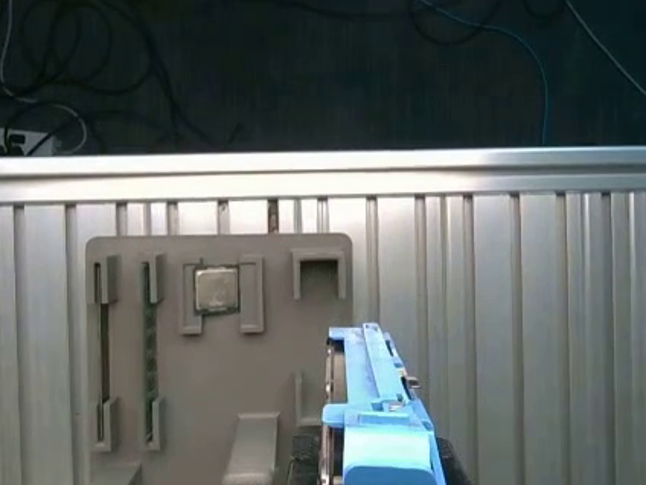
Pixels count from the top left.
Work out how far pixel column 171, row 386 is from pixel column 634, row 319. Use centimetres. Close to 38.4 centimetres.
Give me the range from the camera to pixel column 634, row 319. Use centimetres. Around 49.9 centimetres.
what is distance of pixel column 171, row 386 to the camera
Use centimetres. I'd estimate 47.7 centimetres.
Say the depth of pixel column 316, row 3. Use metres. Somewhere near 1.293 metres.
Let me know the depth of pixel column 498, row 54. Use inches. Maybe 51.8 inches.
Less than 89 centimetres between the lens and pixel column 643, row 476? Yes
